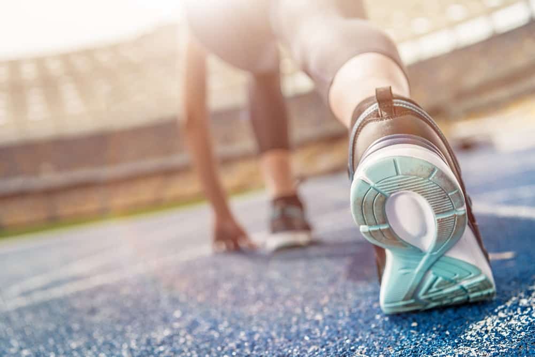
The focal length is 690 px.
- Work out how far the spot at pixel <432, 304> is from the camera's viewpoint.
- 664 mm
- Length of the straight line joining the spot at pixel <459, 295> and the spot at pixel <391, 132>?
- 178 mm
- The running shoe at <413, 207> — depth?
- 608 mm
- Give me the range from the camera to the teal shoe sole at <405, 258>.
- 641 mm
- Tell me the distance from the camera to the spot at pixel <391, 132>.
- 595 mm
